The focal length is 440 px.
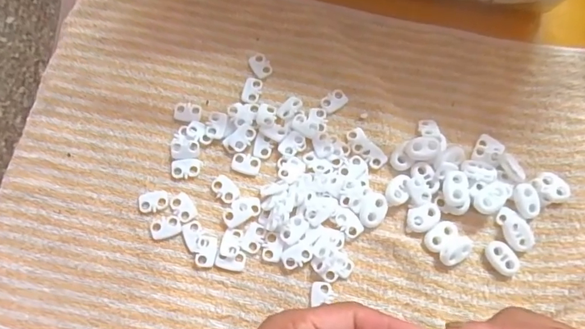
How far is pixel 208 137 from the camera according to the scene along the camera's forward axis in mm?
292

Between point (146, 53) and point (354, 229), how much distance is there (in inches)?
7.46

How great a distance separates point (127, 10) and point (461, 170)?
26.0cm

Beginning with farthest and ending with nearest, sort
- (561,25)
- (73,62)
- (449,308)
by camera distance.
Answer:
(561,25) → (73,62) → (449,308)

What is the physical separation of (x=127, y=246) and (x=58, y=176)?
0.218 feet

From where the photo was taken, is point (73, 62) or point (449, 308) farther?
point (73, 62)

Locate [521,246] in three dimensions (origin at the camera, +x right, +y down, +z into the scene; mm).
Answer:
(142, 51, 275)

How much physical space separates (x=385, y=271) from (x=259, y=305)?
0.266 ft

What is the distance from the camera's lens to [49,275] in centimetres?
26.9

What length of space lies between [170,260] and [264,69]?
0.14 metres

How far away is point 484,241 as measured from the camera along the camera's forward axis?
11.09 inches

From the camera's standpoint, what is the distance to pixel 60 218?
0.914 feet

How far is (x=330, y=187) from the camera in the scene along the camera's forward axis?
282 millimetres

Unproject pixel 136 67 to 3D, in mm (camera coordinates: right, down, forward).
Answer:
(-109, -68, 310)

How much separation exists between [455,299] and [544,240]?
2.82 inches

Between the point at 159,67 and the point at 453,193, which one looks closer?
the point at 453,193

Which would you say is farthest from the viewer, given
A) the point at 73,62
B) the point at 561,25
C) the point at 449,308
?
the point at 561,25

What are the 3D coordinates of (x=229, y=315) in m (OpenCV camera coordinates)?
(-0.038, 0.091, 0.265)

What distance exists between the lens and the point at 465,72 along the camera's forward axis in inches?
12.45

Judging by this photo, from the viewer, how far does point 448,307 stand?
0.888 feet

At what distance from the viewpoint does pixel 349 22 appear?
32.4 centimetres

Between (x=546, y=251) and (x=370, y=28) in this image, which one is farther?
(x=370, y=28)

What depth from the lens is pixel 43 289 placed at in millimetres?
266
